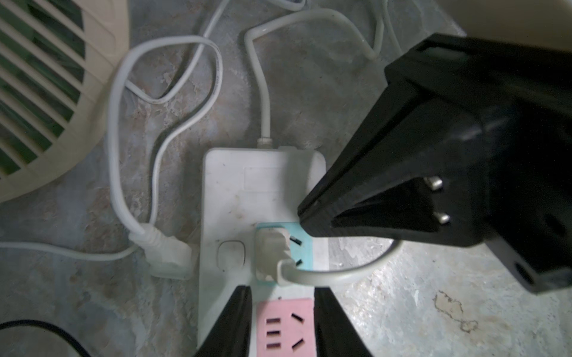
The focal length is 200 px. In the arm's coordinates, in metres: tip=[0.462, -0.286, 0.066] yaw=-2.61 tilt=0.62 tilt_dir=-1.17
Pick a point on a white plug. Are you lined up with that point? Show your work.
White plug: pixel (273, 247)
Going straight down, the gripper lands at: (279, 279)
Error right in the image ≈ -0.004 m
Error up in the image ≈ 0.019 m
Image right, in the arm's axes = (cos(yaw), sin(yaw)) = (cos(-2.61), sin(-2.61)) = (-0.862, -0.507)
Image up, in the arm's axes = (-sin(yaw), cos(yaw)) = (0.507, -0.862)
Move = error right * image right + error up * image up = -0.004 * (-0.862, -0.507) + 0.019 * (0.507, -0.862) = (0.013, -0.014) m
Goal = tip + move = (0.462, -0.286) + (0.013, -0.014) = (0.475, -0.300) m
Length of the move = sqrt(0.013^2 + (-0.014)^2) = 0.019 m
Lined up (within 0.02 m)? 0.019 < 0.02, so yes
